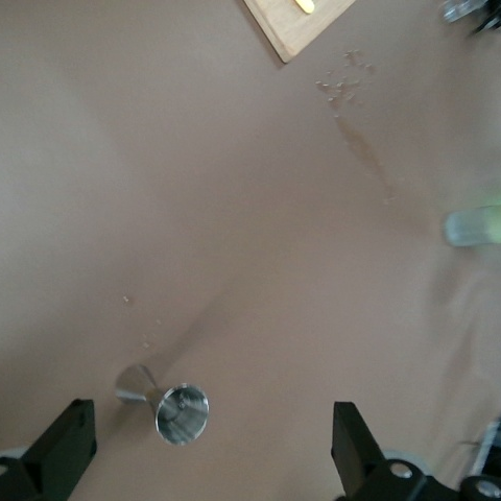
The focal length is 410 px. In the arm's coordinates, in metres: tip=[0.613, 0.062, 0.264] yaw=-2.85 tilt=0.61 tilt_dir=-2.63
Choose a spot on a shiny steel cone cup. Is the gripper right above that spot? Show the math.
Shiny steel cone cup: at (179, 407)
Where the gripper would land: (72, 331)
Gap right in the image ≈ 0.066 m
Gap up in the image ≈ -0.061 m
Image right, in the arm's axes = (cos(yaw), sin(yaw)) = (cos(-2.85), sin(-2.85)) = (-0.958, -0.287)
Image up, in the arm's axes = (-sin(yaw), cos(yaw)) = (0.287, -0.958)
Move = gap right · image right + gap up · image up = 0.066 · (-0.958, -0.287) + (-0.061) · (0.287, -0.958) = (-0.081, 0.039) m
Target = tip + move = (0.613, 0.062) + (-0.081, 0.039) = (0.532, 0.101) m
Length of the move = √((-0.081)² + 0.039²) = 0.090 m
Lined up (within 0.02 m)? 0.090 ≥ 0.02, so no
